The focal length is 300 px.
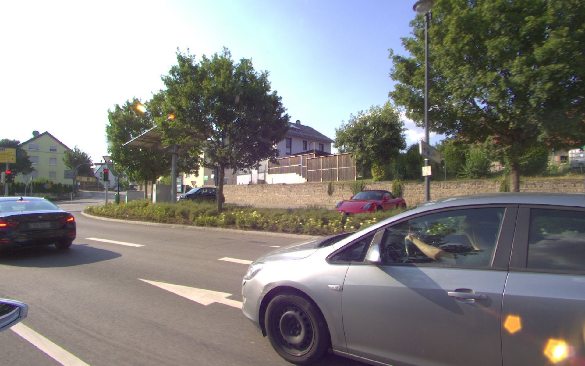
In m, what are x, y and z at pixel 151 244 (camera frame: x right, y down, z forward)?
(-4.05, 1.54, 8.59)

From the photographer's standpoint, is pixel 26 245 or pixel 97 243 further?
pixel 97 243

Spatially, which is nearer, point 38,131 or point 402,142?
point 402,142

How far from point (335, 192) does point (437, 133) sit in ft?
47.3

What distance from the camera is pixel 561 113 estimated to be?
276 inches

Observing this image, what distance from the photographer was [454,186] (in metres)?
18.8

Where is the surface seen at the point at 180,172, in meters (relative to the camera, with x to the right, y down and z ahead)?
(-6.87, -0.95, 18.29)

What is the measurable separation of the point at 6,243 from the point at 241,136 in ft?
25.2

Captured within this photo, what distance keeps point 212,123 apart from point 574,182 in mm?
17684

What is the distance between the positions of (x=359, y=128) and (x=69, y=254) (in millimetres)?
19841

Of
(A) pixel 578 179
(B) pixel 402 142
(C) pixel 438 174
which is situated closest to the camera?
(A) pixel 578 179

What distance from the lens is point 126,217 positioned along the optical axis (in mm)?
15704

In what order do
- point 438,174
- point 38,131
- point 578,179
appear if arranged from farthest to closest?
point 38,131, point 438,174, point 578,179

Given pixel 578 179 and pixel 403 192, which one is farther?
pixel 403 192

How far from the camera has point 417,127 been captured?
39.0 ft

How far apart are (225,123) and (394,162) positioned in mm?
18260

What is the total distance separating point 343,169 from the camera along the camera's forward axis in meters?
28.4

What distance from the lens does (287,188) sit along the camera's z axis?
3098cm

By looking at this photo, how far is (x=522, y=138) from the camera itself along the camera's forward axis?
9370 millimetres

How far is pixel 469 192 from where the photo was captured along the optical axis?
59.8 feet

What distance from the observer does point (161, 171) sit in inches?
832

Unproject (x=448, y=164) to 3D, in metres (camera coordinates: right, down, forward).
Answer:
(10.59, -1.57, 20.42)

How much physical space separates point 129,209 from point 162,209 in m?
4.23
